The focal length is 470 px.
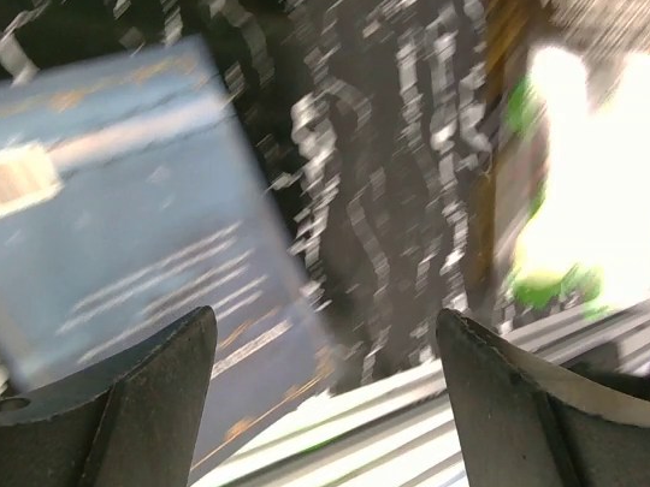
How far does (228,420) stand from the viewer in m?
0.255

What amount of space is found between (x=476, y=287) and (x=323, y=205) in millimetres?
170

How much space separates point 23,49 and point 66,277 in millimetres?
110

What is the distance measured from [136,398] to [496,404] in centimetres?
7.3

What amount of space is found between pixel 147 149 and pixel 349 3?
0.194 m

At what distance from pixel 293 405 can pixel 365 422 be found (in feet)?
0.254

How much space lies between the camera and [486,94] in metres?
0.424

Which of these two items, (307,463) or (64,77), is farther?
(307,463)

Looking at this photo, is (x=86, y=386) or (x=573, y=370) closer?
(x=86, y=386)

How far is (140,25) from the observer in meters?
0.256

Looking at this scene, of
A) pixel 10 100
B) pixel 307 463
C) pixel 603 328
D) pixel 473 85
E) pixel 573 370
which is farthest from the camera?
pixel 603 328

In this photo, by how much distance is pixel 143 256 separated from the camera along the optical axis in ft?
0.765

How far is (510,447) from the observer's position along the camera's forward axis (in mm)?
91

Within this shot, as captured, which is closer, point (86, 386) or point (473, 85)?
point (86, 386)

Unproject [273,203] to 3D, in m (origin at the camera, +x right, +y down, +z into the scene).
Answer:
(-0.032, -0.025, 0.297)

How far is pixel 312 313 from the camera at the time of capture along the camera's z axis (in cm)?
29.3

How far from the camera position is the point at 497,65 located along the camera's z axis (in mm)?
435

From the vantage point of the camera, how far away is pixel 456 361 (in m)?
0.129

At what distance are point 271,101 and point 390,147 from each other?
3.98 inches

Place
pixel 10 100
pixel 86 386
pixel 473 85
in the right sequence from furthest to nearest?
pixel 473 85 > pixel 10 100 > pixel 86 386

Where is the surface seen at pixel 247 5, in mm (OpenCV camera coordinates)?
(-48, -146, 293)

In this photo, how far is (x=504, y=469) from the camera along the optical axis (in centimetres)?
9.4

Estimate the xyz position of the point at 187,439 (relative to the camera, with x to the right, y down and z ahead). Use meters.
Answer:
(-0.035, 0.050, 0.119)
